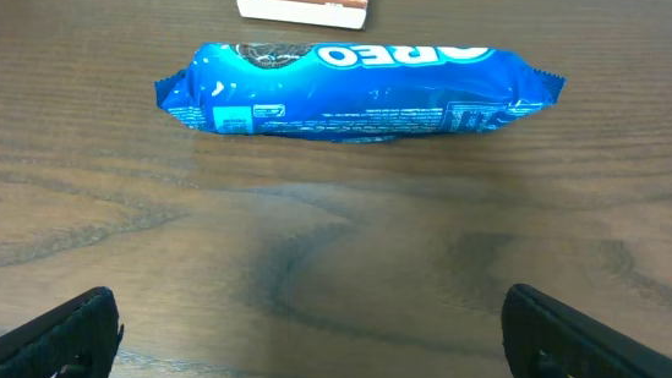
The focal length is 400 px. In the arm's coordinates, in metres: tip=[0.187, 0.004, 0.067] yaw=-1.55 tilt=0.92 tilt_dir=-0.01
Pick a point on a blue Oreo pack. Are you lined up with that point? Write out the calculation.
Blue Oreo pack: pixel (349, 93)
Spot straight below the gripper: (294, 345)
Error right in the picture ≈ 0.021 m
Error up in the picture ≈ 0.100 m
Picture right, in the arm's axes = (cos(yaw), sin(yaw)) = (cos(-1.55), sin(-1.55)) = (0.021, -1.000)
Picture up, in the arm's axes = (-sin(yaw), cos(yaw)) = (1.000, 0.021)
Move = error right · picture right + error up · picture up = 0.021 · (0.021, -1.000) + 0.100 · (1.000, 0.021) = (0.100, -0.019) m
New position = tip + move = (0.187, 0.004) + (0.100, -0.019) = (0.287, -0.015) m
Length of the move = √(0.100² + (-0.019)²) = 0.102 m
Lined up (within 0.02 m)? 0.102 ≥ 0.02, so no
